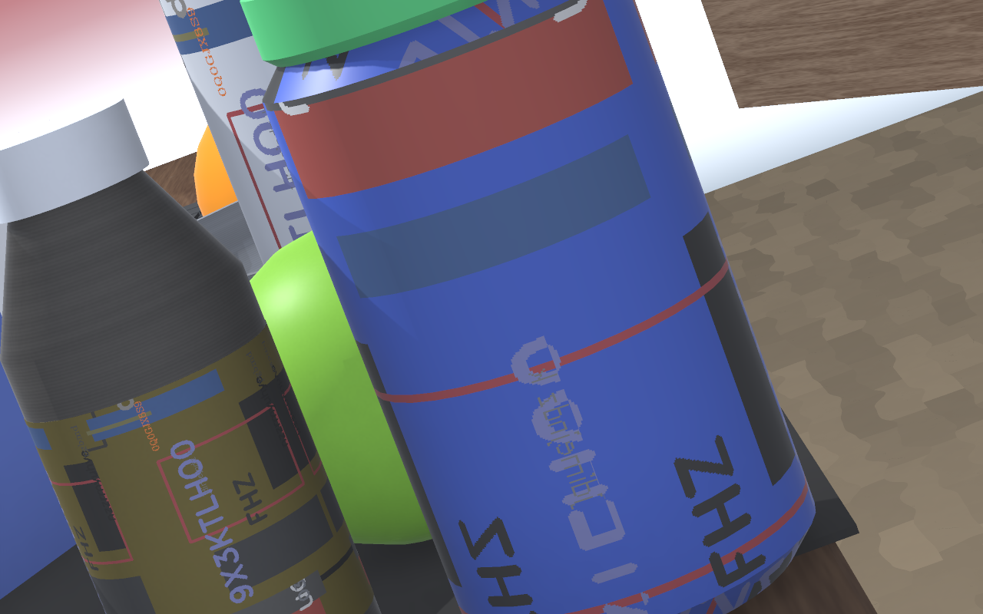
### Identify whichever of the spot at (296,496) and the spot at (793,422) lies farther from the camera.
spot at (793,422)

### Identify whichever of the spot at (935,193) and the bottle located at (159,390) lies farther from the camera.
spot at (935,193)

### Identify whichever of the spot at (115,469) and the spot at (379,437) lies farther from the camera.
spot at (379,437)

### I'd like the distance from the camera to the spot at (451,532). (Unit: m) Leave out the unit.
0.470

### i need the depth for the spot at (135,185)
(Unit: m) Leave out the unit.
0.478

